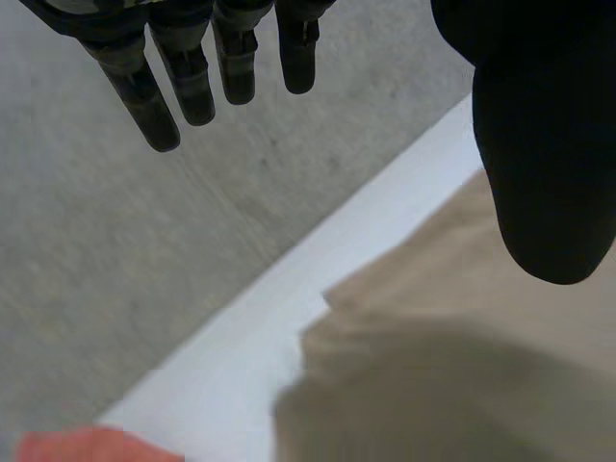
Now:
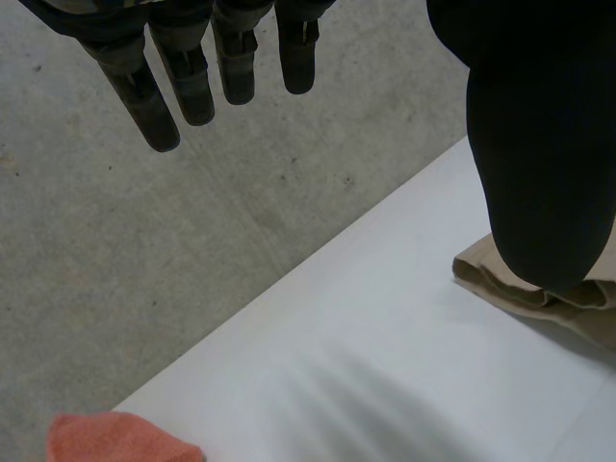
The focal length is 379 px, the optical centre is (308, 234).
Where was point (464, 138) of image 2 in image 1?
[450, 113]
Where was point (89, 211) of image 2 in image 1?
[53, 209]
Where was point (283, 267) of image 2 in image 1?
[271, 257]
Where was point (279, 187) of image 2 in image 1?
[261, 172]
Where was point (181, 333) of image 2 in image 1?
[165, 336]
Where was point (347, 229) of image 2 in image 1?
[336, 213]
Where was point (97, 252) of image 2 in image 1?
[65, 254]
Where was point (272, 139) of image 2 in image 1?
[250, 121]
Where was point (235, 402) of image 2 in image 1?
[225, 404]
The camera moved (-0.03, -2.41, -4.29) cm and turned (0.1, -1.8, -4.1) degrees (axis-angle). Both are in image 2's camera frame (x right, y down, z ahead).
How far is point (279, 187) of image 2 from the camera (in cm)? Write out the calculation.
Same point in image 1: (261, 172)
Lens distortion: small
Without the rotation = (261, 172) rotated by (-0.1, 1.8, 4.1) degrees = (278, 170)
Parallax in y = 170 − 187 = -17 px
Pixels from centre = 170 − 234 = -64 px
Depth = (focal length × move down − pixels from centre × move ahead) / parallax = (379 × (-2.41) − (-64) × (-4.29)) / (-17) = (-913.39 − 274.56) / (-17) = -1187.95 / (-17) = 69.9 cm
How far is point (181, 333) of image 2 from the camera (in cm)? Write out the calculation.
Same point in image 1: (165, 336)
Lens distortion: small
Without the rotation = (165, 336) rotated by (-0.1, 1.8, 4.1) degrees = (172, 326)
Parallax in x = 172 − 181 = -9 px, too small to triangulate
Depth ≈ 64.3 cm
